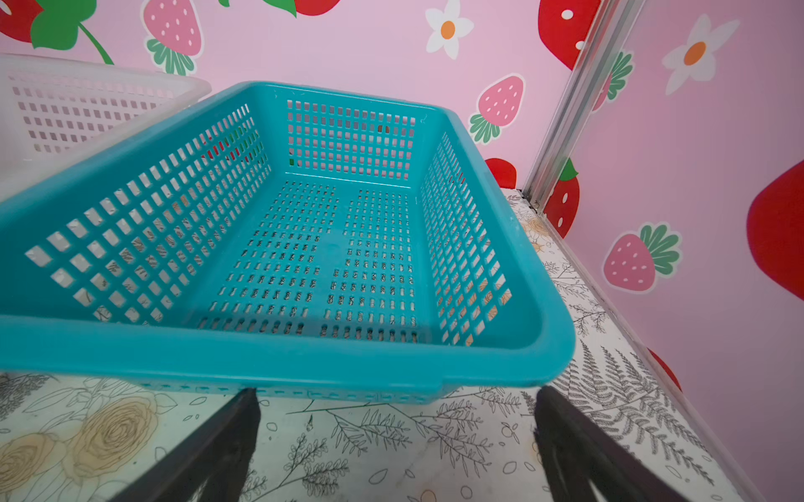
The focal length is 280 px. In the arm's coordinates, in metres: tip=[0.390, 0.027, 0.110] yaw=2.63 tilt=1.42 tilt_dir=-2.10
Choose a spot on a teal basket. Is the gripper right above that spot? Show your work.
Teal basket: at (291, 246)
Spot straight below the gripper: (398, 406)
Error right in the picture ≈ -0.099 m
Error up in the picture ≈ 0.185 m
Picture right, in the arm's axes = (cos(yaw), sin(yaw)) = (cos(2.63), sin(2.63)) = (-0.872, 0.490)
Picture up, in the arm's axes = (-sin(yaw), cos(yaw)) = (-0.490, -0.872)
Move = error right * picture right + error up * picture up = -0.099 * (-0.872, 0.490) + 0.185 * (-0.490, -0.872) = (-0.004, -0.210) m
New position = tip + move = (0.390, 0.027) + (-0.004, -0.210) = (0.386, -0.183) m
Length of the move = sqrt((-0.004)^2 + (-0.210)^2) = 0.210 m
Lined up (within 0.02 m)? 0.210 >= 0.02, so no
